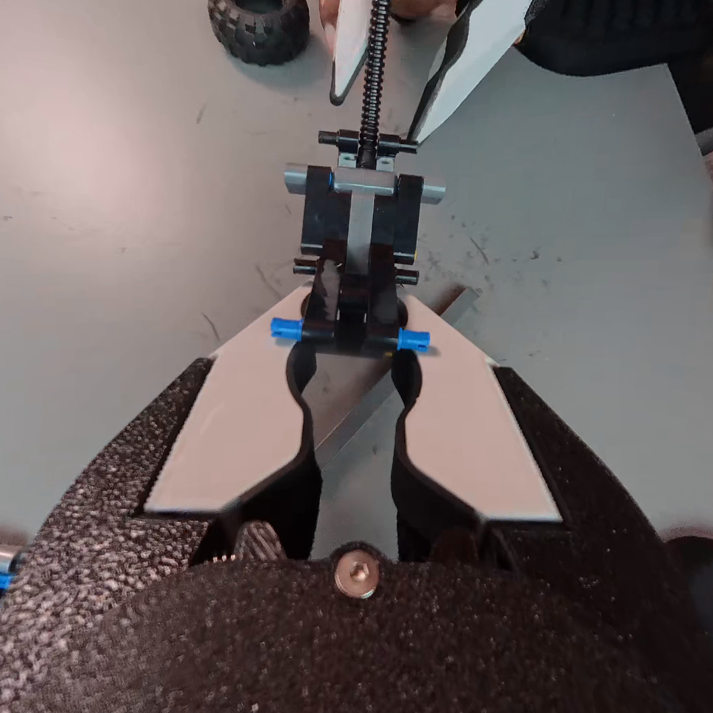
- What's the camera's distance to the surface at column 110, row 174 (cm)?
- 18.3 cm.
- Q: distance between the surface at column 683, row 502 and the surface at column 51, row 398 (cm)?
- 27.8 cm.
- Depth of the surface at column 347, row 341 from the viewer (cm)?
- 11.2 cm.
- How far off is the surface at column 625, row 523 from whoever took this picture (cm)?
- 6.4 cm.
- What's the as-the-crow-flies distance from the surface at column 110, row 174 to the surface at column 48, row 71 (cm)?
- 7.5 cm.
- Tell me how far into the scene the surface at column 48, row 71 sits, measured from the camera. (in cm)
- 19.2 cm.
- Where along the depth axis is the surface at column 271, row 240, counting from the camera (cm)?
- 18.8 cm.
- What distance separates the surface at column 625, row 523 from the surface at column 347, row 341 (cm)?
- 7.3 cm.
